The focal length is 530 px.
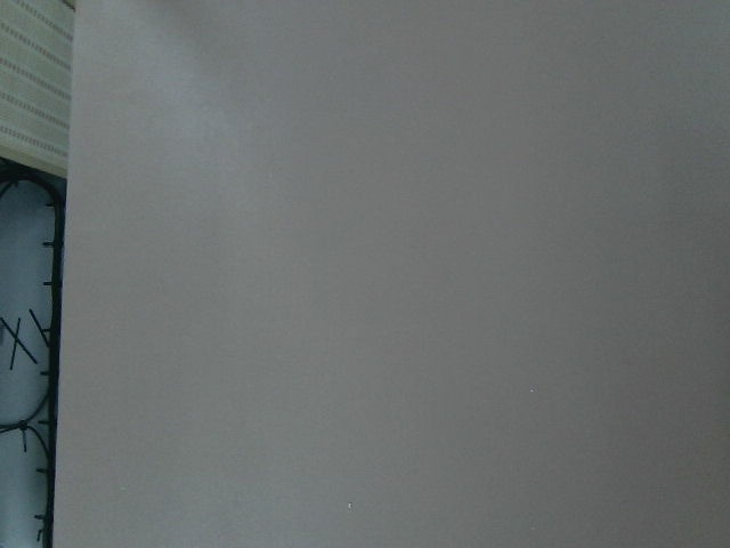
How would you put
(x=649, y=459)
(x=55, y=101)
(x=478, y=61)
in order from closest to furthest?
1. (x=649, y=459)
2. (x=478, y=61)
3. (x=55, y=101)

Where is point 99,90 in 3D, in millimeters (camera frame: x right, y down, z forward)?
(-246, -173, 491)

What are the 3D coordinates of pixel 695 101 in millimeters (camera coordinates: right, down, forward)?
(239, -128, 383)

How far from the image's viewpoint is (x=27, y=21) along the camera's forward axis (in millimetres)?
1056

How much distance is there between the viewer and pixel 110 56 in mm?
492

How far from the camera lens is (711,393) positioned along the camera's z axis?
365mm

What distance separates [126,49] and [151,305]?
0.239 metres

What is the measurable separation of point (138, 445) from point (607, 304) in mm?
395

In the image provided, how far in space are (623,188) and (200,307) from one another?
34.7cm

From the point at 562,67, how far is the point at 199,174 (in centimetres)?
30.9

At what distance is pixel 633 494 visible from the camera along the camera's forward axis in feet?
1.212

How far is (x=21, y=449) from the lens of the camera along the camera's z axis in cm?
122.6

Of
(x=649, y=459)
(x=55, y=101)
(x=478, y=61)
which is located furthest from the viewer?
(x=55, y=101)

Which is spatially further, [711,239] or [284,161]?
[284,161]

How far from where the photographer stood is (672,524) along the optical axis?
36.3 cm

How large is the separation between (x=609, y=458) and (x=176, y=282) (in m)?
0.367

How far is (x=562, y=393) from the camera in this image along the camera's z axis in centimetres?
38.5

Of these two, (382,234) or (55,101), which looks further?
(55,101)

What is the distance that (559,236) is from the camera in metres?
0.395

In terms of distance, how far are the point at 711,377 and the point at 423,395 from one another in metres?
0.200

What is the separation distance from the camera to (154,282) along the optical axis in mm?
462

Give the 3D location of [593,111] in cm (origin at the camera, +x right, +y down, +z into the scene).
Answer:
(17.1, -12.4, 39.7)

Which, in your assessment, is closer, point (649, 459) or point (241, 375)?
point (649, 459)
